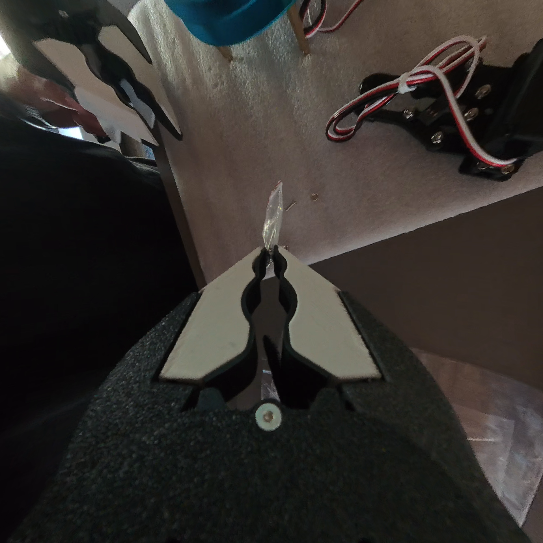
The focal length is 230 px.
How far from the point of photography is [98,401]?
5.8cm

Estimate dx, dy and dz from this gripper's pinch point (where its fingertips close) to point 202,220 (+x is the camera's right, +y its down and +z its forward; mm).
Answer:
(-67, -35, 74)

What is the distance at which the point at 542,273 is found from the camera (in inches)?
5.13

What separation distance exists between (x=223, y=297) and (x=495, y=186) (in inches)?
6.62

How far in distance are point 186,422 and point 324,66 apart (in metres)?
0.224

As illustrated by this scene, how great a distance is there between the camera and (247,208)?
204 millimetres

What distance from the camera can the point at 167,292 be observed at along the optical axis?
242mm

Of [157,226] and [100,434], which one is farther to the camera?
[157,226]

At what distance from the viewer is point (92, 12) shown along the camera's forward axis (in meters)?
0.186

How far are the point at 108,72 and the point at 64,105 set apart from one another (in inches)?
2.07

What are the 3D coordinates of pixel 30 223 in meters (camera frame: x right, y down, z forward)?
(-0.190, -0.038, 0.179)

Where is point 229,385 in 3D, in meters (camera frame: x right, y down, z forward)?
(-0.013, 0.035, 0.070)

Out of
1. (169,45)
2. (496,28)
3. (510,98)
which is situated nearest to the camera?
(510,98)

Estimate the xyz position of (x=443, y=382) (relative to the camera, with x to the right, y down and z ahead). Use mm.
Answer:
(117, 76, 155)

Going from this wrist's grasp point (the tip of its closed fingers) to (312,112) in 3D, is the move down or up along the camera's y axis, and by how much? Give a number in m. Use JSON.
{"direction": "up", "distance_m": 0.105}

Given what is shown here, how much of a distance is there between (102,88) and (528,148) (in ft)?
0.884

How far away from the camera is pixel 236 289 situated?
0.316 ft

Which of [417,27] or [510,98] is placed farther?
[417,27]

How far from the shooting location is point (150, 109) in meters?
0.215

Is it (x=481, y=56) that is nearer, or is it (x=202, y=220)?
(x=481, y=56)

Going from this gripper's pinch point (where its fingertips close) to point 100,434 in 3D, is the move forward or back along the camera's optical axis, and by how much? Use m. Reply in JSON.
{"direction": "back", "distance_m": 0.100}

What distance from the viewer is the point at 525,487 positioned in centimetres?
13.4

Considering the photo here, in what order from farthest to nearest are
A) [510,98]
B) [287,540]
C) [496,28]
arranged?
1. [496,28]
2. [510,98]
3. [287,540]

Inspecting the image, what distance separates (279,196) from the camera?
14.2cm

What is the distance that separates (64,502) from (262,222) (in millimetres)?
181

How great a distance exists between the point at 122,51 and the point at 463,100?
10.03 inches

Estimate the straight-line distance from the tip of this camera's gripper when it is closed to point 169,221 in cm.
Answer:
16.4
